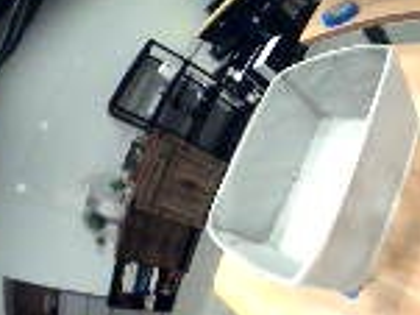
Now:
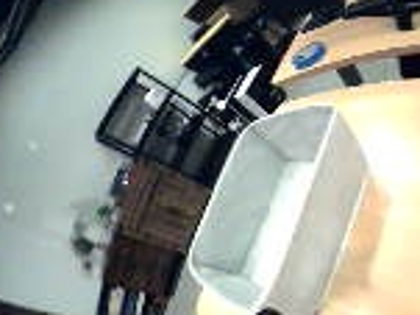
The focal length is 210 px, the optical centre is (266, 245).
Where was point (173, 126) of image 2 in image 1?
[189, 98]
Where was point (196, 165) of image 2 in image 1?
[212, 138]
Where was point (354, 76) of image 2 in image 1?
[382, 39]
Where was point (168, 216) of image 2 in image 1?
[183, 189]
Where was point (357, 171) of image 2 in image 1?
[409, 126]
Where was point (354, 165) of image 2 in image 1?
[407, 119]
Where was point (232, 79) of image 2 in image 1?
[250, 49]
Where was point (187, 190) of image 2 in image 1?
[204, 164]
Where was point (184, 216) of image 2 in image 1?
[201, 189]
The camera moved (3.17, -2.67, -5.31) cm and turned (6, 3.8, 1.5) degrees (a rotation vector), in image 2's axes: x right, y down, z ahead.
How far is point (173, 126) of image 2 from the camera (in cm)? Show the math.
In image 1: (189, 98)
Lens distortion: too large to triangulate
Depth ~ 222.2 cm
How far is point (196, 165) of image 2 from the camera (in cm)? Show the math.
In image 1: (212, 138)
Lens distortion: too large to triangulate
Depth ~ 262.6 cm
